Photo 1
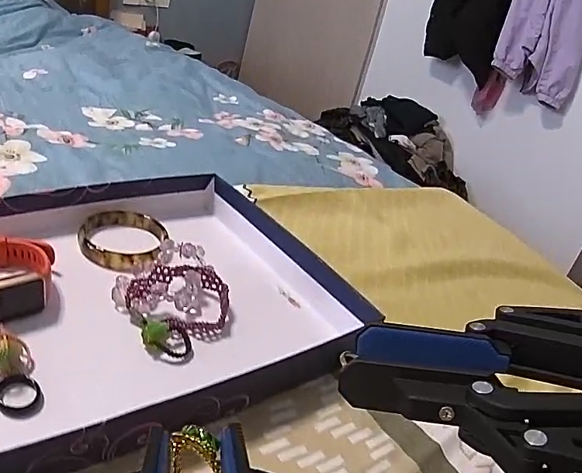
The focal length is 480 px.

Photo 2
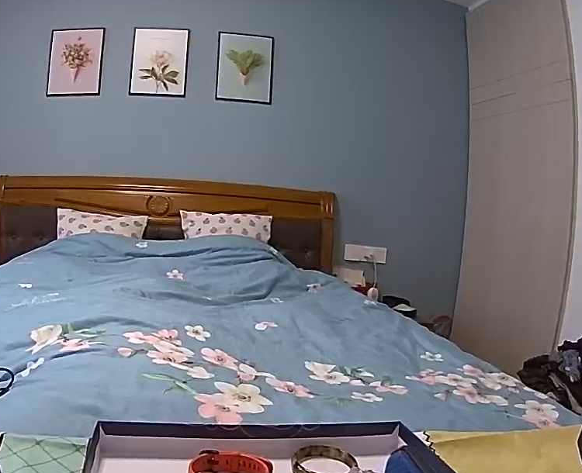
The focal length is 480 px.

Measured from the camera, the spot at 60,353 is 0.748 metres away.
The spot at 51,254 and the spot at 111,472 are 1.775 metres apart.
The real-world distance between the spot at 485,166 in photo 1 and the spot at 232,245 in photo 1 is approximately 1.617 metres.
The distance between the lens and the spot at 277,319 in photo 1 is 0.297 metres.
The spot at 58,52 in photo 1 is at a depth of 1.165 metres.
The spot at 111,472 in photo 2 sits 0.342 metres from the camera.
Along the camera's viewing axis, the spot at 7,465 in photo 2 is 0.313 metres out.
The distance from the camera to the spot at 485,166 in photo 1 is 1.733 metres.
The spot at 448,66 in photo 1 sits 1.791 metres from the camera.
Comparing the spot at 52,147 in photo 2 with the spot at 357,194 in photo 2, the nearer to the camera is the spot at 52,147 in photo 2.
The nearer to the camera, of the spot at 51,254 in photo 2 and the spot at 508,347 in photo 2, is the spot at 51,254 in photo 2.
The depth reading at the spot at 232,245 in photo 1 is 0.359 metres.
